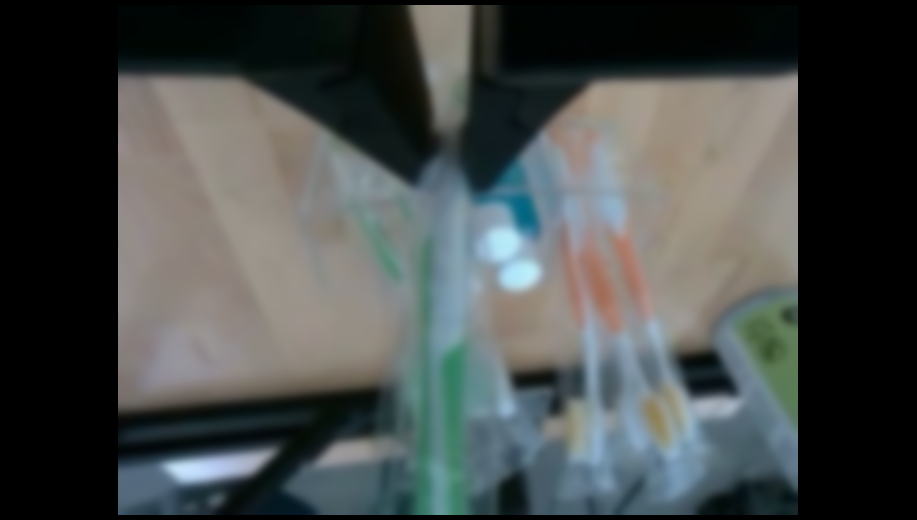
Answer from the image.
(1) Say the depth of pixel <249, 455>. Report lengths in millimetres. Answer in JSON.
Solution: {"result_mm": 534}
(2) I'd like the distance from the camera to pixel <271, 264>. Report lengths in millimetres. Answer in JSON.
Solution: {"result_mm": 343}
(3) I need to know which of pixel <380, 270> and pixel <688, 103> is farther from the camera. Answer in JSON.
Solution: {"result": "pixel <380, 270>"}
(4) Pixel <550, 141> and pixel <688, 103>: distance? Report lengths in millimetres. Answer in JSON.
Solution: {"result_mm": 95}
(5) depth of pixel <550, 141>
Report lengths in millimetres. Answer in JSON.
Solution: {"result_mm": 266}
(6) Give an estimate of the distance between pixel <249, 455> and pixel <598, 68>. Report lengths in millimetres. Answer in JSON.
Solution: {"result_mm": 603}
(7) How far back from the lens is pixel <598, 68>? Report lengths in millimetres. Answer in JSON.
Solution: {"result_mm": 35}
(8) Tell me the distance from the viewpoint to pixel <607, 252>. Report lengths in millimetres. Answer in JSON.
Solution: {"result_mm": 251}
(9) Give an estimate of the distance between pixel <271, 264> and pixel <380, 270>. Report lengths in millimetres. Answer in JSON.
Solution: {"result_mm": 78}
